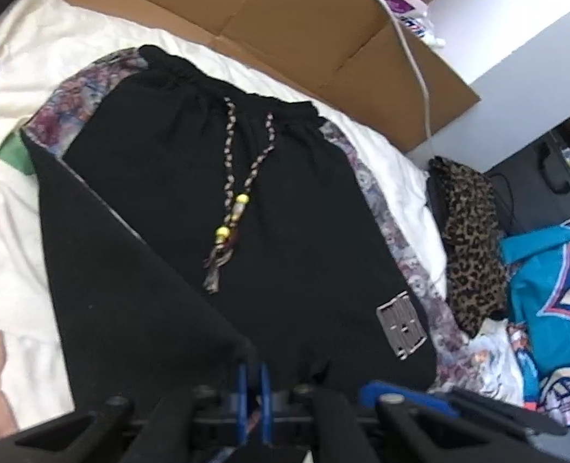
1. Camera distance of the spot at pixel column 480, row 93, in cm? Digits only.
64.7
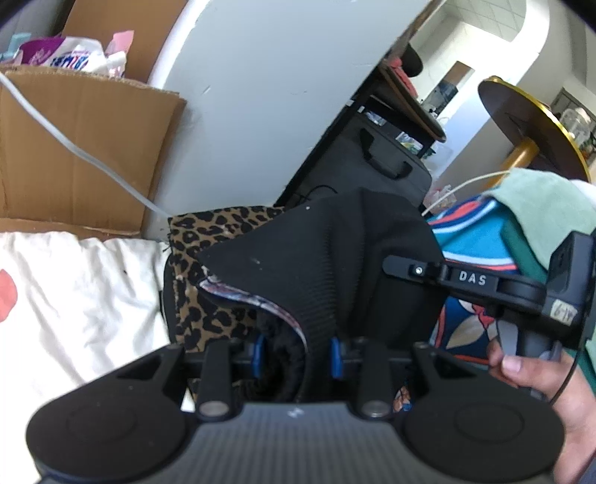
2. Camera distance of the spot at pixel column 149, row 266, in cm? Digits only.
29.9
